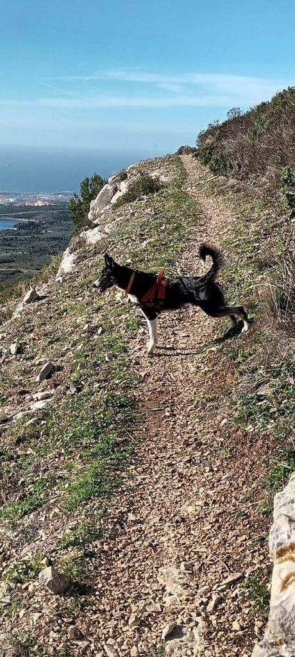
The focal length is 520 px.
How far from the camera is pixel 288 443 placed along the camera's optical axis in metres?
5.36

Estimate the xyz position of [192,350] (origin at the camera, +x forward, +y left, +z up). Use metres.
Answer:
(8.80, -0.75, -0.37)

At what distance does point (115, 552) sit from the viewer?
5.03 metres

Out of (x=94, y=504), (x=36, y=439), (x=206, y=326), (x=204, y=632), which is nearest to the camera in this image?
(x=204, y=632)

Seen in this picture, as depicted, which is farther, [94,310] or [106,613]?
[94,310]

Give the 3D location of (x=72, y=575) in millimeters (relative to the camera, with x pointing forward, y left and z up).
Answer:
(4734, 686, -2252)

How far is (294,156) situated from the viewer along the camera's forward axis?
13852mm

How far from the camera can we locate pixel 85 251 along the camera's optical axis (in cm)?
1714

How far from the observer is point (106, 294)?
12258 millimetres

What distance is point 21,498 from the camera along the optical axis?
6.38 m

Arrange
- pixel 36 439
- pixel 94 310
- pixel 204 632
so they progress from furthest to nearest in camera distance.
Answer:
1. pixel 94 310
2. pixel 36 439
3. pixel 204 632

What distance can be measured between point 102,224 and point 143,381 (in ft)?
43.3

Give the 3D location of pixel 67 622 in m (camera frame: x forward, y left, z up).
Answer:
(4.32, 0.67, -2.45)

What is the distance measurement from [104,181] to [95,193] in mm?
1496

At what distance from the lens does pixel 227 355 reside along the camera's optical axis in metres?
7.95

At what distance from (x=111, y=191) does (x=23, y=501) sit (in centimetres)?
2509

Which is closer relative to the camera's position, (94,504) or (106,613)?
(106,613)

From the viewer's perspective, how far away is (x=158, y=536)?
5117 mm

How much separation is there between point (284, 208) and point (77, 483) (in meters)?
9.26

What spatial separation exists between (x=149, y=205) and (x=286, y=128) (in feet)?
21.2

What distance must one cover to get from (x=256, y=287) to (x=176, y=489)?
16.1 ft

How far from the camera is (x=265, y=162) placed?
16375mm

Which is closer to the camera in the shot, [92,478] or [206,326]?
[92,478]
